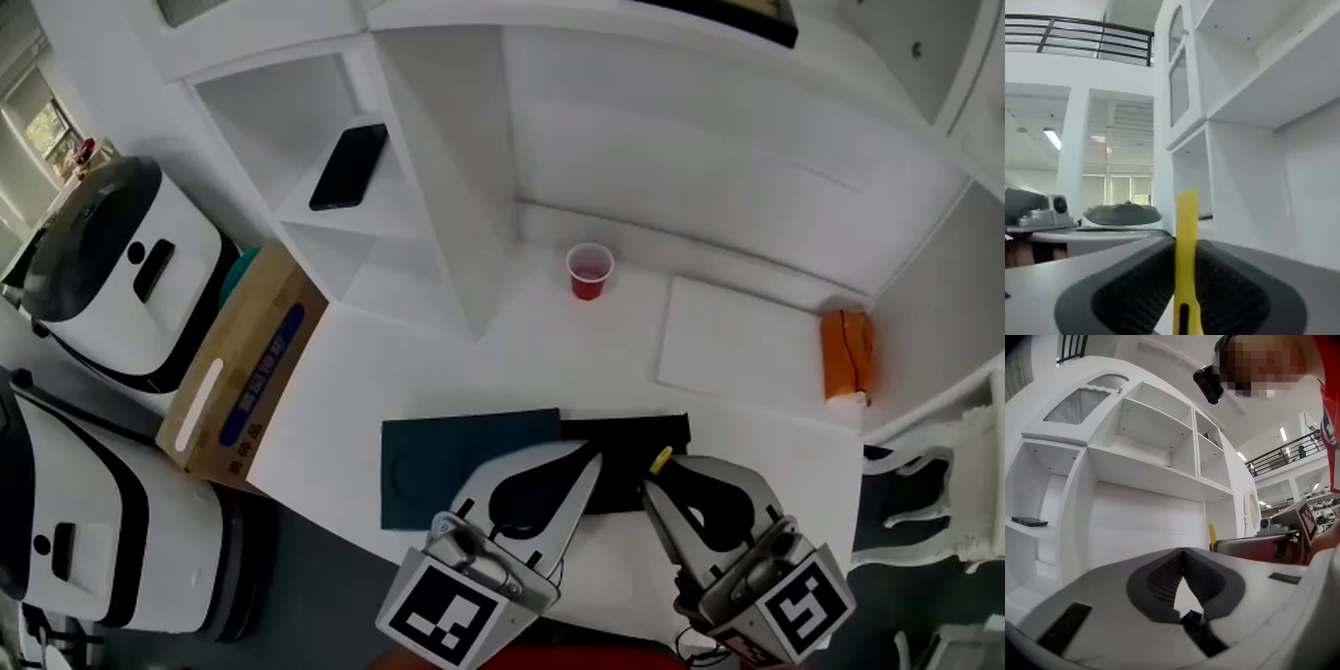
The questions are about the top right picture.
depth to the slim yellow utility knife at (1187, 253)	11 cm.
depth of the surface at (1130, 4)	260 cm.
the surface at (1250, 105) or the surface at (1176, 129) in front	The surface at (1250, 105).
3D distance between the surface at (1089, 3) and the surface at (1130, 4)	70 cm.
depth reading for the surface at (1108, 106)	231 cm.
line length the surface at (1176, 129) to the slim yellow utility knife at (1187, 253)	51 cm.
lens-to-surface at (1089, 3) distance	239 cm.
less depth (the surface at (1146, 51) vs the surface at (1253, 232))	The surface at (1253, 232).
